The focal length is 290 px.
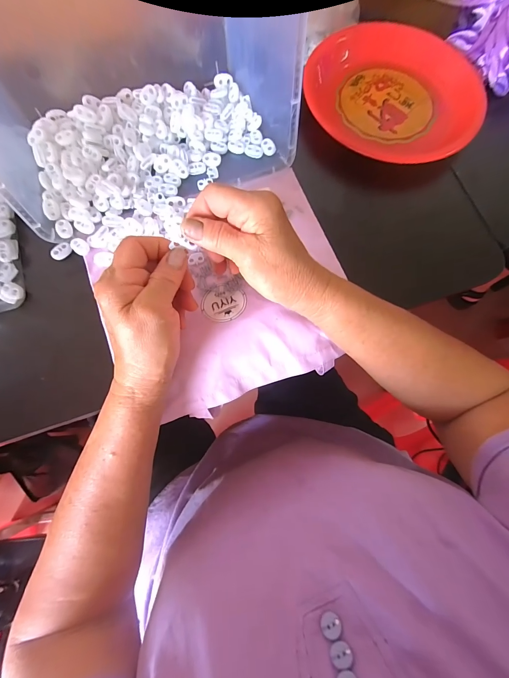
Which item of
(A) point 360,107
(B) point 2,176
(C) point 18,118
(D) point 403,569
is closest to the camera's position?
(D) point 403,569

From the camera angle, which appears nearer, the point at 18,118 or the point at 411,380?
the point at 411,380

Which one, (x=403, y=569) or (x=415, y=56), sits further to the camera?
(x=415, y=56)

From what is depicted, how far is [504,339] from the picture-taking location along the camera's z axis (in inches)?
42.30

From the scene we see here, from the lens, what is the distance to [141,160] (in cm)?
32.8

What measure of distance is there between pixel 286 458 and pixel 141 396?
0.204 m

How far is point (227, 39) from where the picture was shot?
0.338 metres

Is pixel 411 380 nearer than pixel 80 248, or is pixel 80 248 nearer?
pixel 411 380

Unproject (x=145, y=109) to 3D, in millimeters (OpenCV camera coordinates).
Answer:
(-129, -273, 342)

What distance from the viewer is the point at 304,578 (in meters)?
0.190

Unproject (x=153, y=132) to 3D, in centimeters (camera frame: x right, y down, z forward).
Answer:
(-11.9, -24.4, 34.1)

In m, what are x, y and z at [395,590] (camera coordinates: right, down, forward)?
(0.084, 0.149, 0.171)

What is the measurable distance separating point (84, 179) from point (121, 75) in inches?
5.19

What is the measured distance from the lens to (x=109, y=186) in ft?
1.021

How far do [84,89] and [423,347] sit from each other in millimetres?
459

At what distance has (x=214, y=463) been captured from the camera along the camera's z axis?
431 mm

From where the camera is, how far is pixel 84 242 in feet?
1.031

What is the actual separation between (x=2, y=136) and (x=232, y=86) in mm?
260

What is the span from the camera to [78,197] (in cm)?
31.2

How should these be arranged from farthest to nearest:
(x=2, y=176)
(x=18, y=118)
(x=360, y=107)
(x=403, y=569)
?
(x=360, y=107), (x=18, y=118), (x=2, y=176), (x=403, y=569)

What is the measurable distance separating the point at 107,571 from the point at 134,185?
0.376 metres

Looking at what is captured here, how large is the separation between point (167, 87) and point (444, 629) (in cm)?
53.3

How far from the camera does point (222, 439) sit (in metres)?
0.470
